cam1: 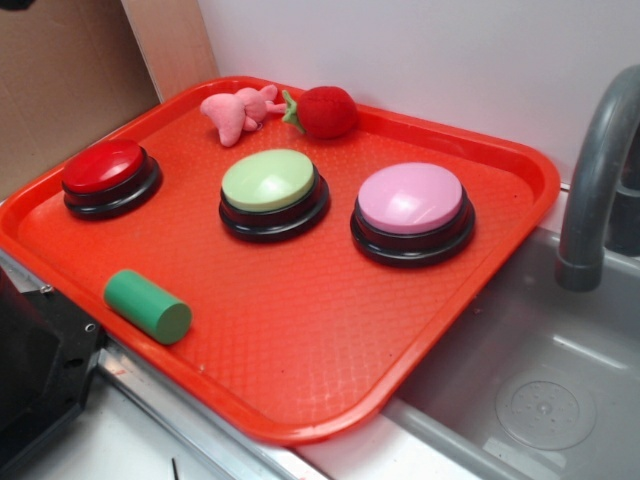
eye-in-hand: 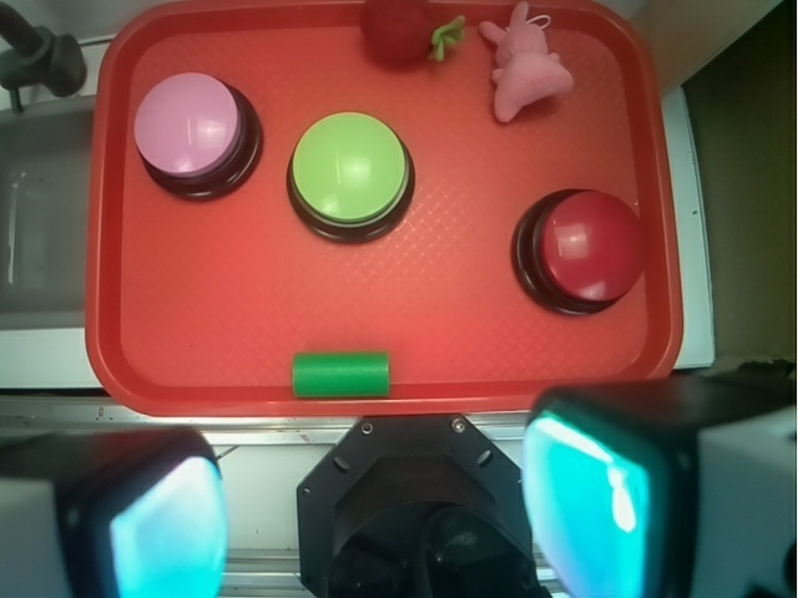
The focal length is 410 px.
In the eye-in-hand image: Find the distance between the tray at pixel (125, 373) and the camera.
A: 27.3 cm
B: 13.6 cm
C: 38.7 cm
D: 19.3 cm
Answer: A
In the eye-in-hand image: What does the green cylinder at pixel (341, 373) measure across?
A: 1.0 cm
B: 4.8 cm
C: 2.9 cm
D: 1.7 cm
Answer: C
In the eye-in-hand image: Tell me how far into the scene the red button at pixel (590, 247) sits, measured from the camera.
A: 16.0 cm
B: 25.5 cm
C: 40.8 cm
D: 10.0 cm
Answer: B
